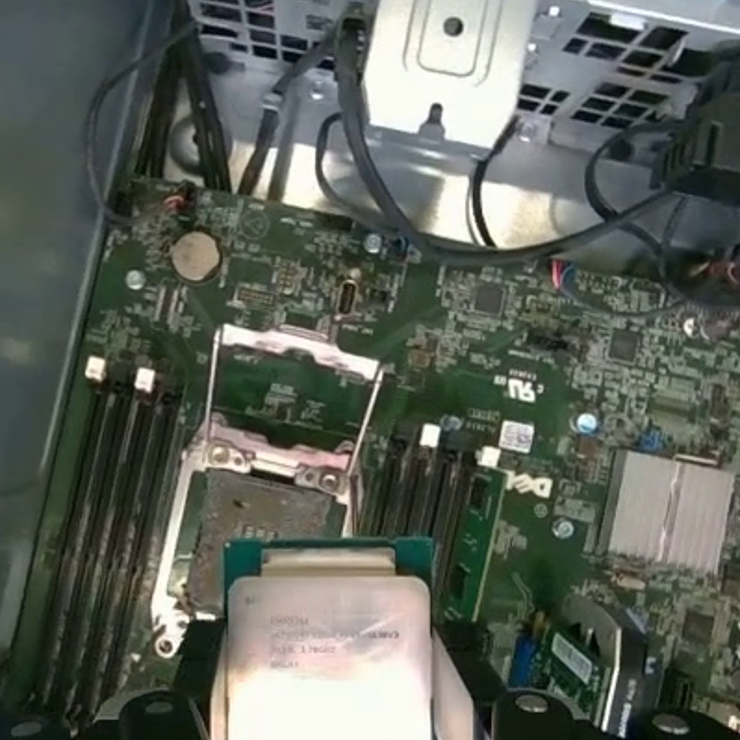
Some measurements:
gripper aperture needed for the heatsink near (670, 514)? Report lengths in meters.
It measures about 0.047 m.
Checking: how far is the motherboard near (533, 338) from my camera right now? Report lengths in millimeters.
I'd estimate 303 mm.
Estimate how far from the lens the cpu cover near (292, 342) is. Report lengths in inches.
The depth is 12.1 in.
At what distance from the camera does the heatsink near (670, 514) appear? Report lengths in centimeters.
Depth: 29.0 cm.
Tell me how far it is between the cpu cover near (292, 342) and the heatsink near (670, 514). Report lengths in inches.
It comes to 6.5 in.
